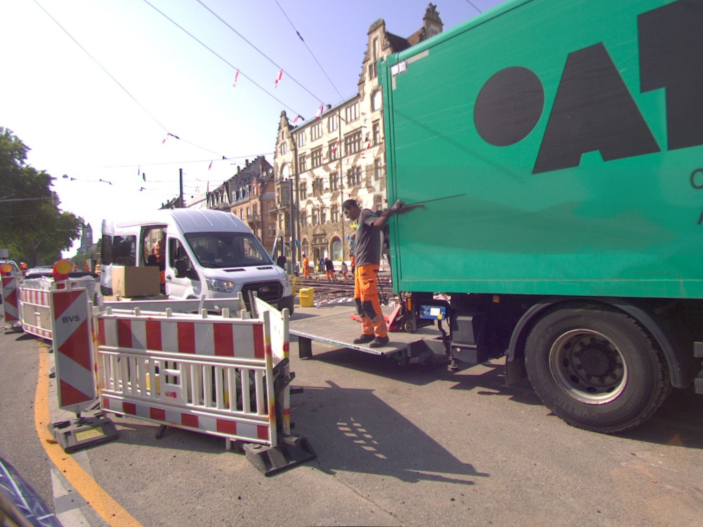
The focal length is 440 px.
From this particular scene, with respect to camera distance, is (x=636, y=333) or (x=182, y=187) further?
(x=182, y=187)

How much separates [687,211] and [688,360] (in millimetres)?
1265

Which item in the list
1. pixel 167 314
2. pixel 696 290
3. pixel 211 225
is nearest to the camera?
pixel 696 290

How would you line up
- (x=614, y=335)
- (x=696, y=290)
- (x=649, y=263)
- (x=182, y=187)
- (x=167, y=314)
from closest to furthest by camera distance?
(x=696, y=290) → (x=649, y=263) → (x=614, y=335) → (x=167, y=314) → (x=182, y=187)

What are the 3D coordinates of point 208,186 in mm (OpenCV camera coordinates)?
(-6860, -3593, 21055)

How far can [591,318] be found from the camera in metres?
3.41

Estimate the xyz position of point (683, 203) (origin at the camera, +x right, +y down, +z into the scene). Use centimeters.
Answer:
(223, -39, 292)

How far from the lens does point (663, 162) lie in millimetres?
2984

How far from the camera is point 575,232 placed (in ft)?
11.2

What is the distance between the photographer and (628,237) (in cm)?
317

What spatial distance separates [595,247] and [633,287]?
0.38 metres

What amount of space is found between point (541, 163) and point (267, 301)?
634 centimetres

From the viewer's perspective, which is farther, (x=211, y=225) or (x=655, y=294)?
(x=211, y=225)

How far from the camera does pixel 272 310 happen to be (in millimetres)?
8576

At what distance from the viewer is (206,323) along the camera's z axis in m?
4.69

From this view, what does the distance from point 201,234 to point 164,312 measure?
14.0ft

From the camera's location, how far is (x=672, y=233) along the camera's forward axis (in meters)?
2.94

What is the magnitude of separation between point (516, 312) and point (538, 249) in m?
0.63

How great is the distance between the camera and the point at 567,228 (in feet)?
11.4

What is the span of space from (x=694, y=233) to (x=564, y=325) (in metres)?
1.08

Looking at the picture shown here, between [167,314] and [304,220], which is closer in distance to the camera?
[167,314]

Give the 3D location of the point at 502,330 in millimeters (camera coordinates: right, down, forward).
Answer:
(1393, 602, 4027)

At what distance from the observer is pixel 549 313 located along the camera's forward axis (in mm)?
3967
